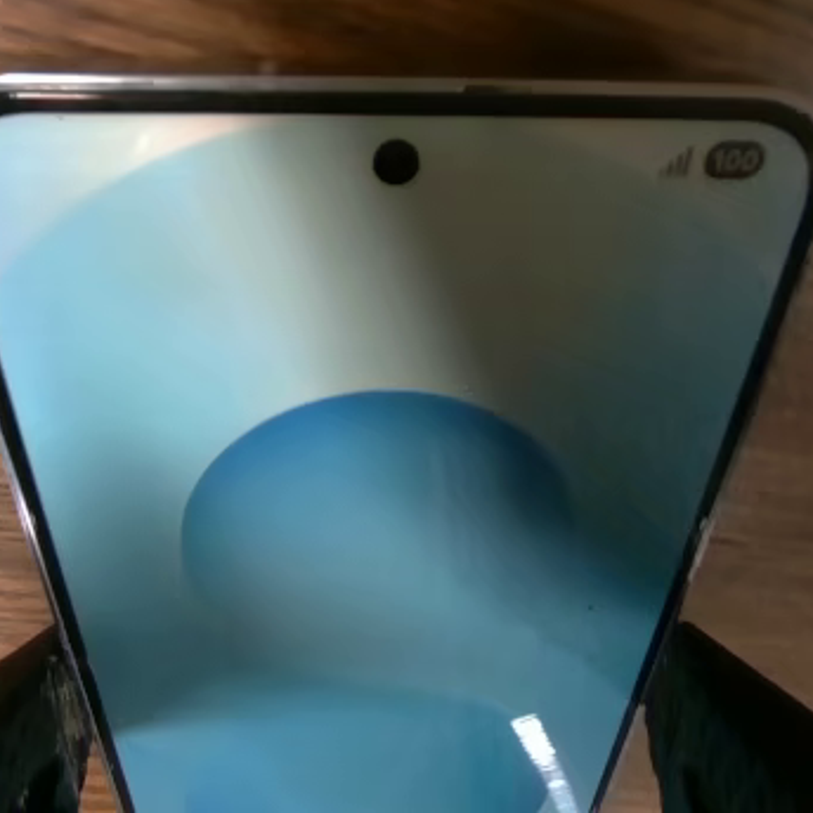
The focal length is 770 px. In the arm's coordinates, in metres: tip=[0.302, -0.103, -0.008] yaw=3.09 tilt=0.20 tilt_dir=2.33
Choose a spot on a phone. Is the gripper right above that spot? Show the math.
Phone: at (367, 313)
Going straight down, the gripper lands at: (374, 662)
Offset right in the picture ~ -0.001 m
Offset up in the picture ~ 0.049 m
Picture right, in the arm's axes = (cos(yaw), sin(yaw)) = (cos(3.09), sin(3.09)) = (-0.999, 0.052)
Picture up, in the arm's axes = (-sin(yaw), cos(yaw)) = (-0.052, -0.999)
Move = offset right * picture right + offset up * picture up = -0.001 * (-0.999, 0.052) + 0.049 * (-0.052, -0.999) = (-0.002, -0.049) m
Target = tip + move = (0.302, -0.103) + (-0.002, -0.049) = (0.300, -0.152) m
Distance to move = sqrt((-0.002)**2 + (-0.049)**2) = 0.049 m
Lined up (within 0.02 m)? 0.049 >= 0.02, so no
